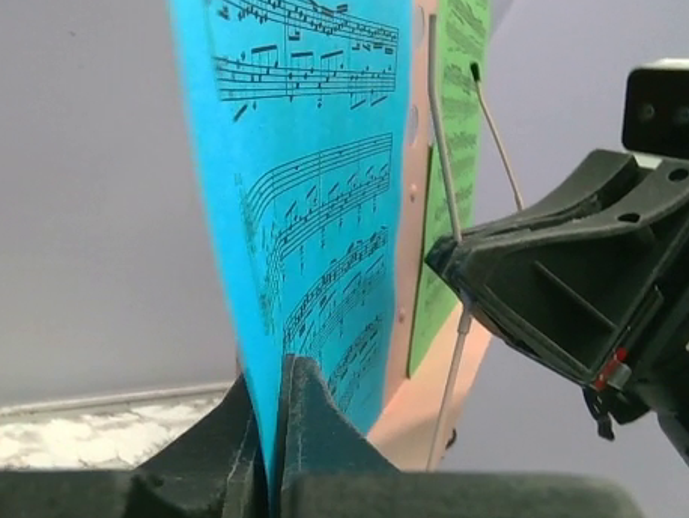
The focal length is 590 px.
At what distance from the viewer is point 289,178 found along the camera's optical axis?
143 millimetres

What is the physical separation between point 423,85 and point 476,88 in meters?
0.151

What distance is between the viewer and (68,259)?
69.6cm

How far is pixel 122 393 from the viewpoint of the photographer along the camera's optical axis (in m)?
0.884

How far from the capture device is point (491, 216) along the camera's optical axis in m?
0.945

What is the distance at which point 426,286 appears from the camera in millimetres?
356

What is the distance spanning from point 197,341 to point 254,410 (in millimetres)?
883

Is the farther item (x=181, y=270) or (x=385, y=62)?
(x=181, y=270)

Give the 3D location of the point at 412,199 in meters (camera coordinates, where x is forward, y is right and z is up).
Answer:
(0.302, 0.034, 0.030)

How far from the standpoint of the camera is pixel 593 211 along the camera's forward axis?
0.264 metres

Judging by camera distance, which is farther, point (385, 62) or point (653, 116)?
point (653, 116)

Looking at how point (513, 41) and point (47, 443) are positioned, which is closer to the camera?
point (47, 443)

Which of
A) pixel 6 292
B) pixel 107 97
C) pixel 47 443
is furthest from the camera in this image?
pixel 47 443

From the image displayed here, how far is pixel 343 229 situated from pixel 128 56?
500mm

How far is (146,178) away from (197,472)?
2.220 ft

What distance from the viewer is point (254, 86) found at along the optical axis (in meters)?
0.118

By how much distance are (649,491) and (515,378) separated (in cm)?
22.7

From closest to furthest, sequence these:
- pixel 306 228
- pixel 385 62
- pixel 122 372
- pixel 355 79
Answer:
pixel 306 228 → pixel 355 79 → pixel 385 62 → pixel 122 372

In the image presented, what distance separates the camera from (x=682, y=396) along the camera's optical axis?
31.8 cm

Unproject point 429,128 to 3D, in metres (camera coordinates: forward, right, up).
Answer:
(0.313, 0.044, 0.067)

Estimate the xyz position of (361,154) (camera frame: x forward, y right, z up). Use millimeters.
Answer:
(203, 6, 35)

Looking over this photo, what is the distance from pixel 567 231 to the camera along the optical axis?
23.3cm

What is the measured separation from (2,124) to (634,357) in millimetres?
574
